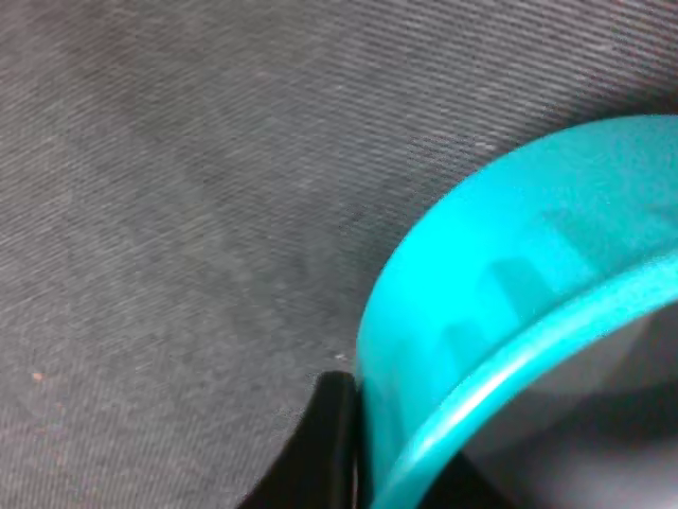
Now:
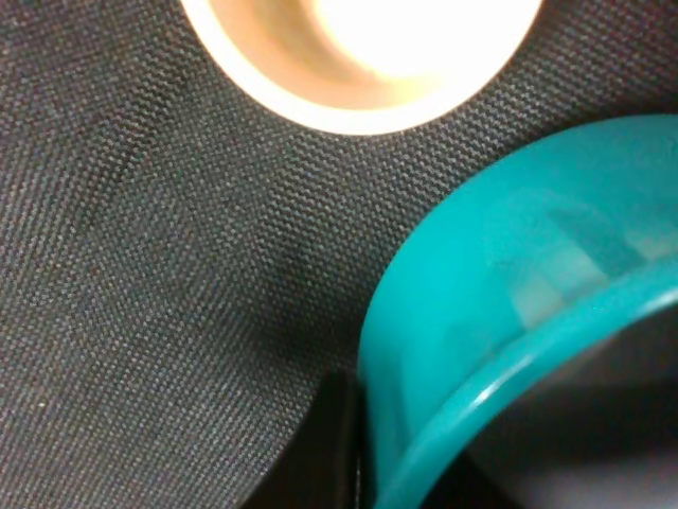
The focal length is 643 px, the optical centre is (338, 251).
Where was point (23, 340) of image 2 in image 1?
out of view
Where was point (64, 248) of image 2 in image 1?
out of view
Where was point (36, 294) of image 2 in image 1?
out of view
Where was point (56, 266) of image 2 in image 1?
out of view
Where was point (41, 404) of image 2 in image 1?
out of view
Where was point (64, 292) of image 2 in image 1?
out of view
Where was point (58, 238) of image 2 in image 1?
out of view
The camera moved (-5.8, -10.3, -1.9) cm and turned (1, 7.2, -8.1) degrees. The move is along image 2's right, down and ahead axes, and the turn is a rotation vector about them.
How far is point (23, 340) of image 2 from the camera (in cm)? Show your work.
In image 1: out of view, so can't triangulate
Depth by eye: about 16.4 cm
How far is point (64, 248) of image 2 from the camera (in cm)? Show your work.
In image 1: out of view, so can't triangulate
Depth by eye: about 15.5 cm
